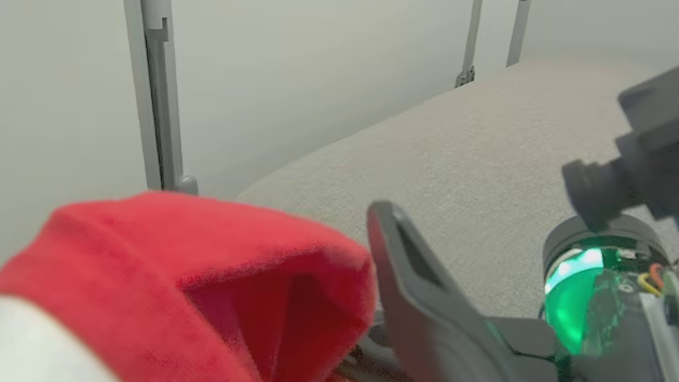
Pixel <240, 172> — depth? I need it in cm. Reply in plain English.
In this image, the depth of pixel <240, 172> is roughly 96.2 centimetres.

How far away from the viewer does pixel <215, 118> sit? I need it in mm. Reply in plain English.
Pixel <215, 118> sits 867 millimetres from the camera.

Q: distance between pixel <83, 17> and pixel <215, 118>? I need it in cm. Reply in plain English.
A straight line from pixel <83, 17> to pixel <215, 118> would be 28.5 centimetres long.

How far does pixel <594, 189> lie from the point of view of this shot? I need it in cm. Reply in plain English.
Pixel <594, 189> appears at a camera distance of 12.0 centimetres.

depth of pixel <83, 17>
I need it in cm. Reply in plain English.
The distance from the camera to pixel <83, 17> is 62.2 centimetres.

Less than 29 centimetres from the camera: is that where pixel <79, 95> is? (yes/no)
no

